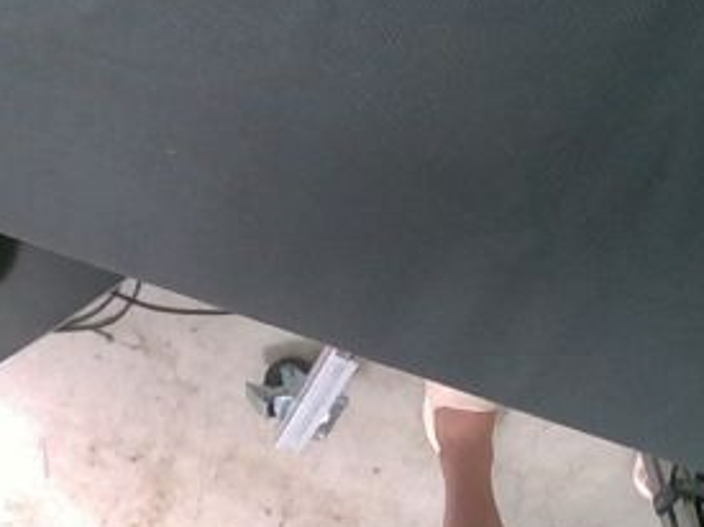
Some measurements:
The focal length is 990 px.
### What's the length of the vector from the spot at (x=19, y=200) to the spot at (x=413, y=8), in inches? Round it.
About 4 in

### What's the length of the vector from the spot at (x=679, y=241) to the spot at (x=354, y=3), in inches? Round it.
About 4 in

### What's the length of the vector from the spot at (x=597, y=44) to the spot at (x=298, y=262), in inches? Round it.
About 3 in

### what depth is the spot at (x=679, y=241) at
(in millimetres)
About 240 mm

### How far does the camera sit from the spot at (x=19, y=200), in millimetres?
About 230 mm

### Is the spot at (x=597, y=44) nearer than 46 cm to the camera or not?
Yes

